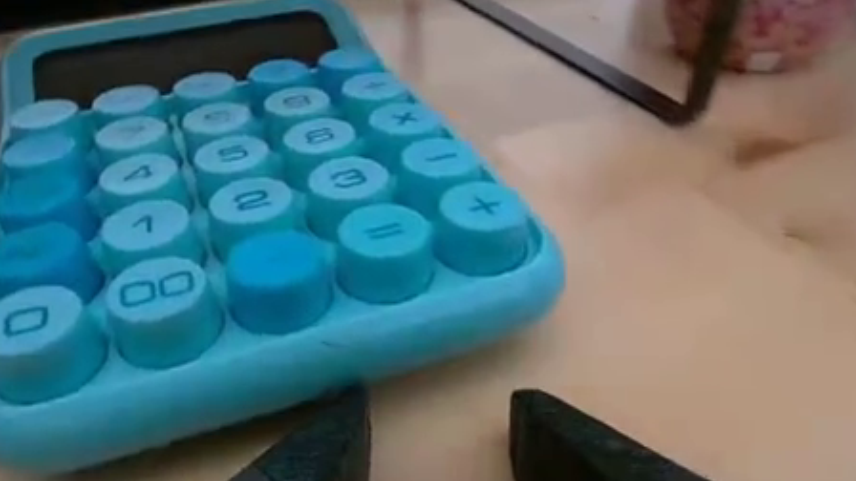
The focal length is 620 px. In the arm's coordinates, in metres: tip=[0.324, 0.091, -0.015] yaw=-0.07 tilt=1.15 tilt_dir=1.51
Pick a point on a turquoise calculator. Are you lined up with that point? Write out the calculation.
Turquoise calculator: pixel (232, 207)
Spot straight below the gripper: (445, 421)
Offset right in the picture ≈ -0.038 m
Offset up in the picture ≈ 0.027 m
Picture right, in the arm's axes = (cos(yaw), sin(yaw)) = (cos(-0.07), sin(-0.07)) = (0.998, -0.070)
Picture up, in the arm's axes = (-sin(yaw), cos(yaw)) = (0.070, 0.998)
Move = offset right × picture right + offset up × picture up = -0.038 × (0.998, -0.070) + 0.027 × (0.070, 0.998) = (-0.036, 0.030) m
Target = tip + move = (0.324, 0.091) + (-0.036, 0.030) = (0.288, 0.121) m
Length of the move = √((-0.036)² + 0.030²) = 0.047 m
Lined up (within 0.02 m)? 0.047 ≥ 0.02, so no
